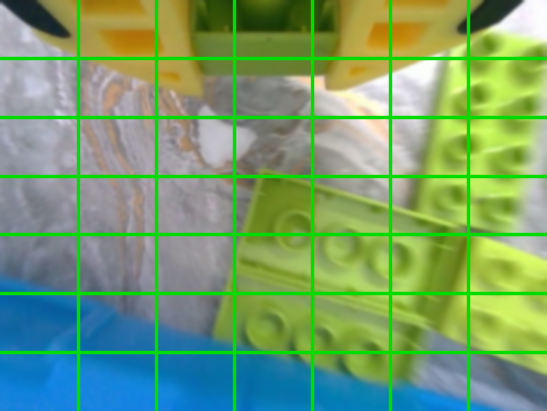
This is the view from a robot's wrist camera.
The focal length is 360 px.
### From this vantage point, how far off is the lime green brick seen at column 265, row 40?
approximately 0.074 metres

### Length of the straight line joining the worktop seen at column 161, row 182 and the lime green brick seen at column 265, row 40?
approximately 0.068 metres

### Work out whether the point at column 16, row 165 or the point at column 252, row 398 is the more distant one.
the point at column 16, row 165

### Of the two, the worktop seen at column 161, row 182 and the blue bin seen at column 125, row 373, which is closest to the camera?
the blue bin

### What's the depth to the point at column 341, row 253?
approximately 0.112 metres

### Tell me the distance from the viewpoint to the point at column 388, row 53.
approximately 0.071 metres

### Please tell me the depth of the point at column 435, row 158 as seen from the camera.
approximately 0.114 metres

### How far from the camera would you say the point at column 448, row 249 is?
approximately 0.110 metres

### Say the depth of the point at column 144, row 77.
approximately 0.079 metres

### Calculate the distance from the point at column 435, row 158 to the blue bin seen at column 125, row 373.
approximately 0.105 metres

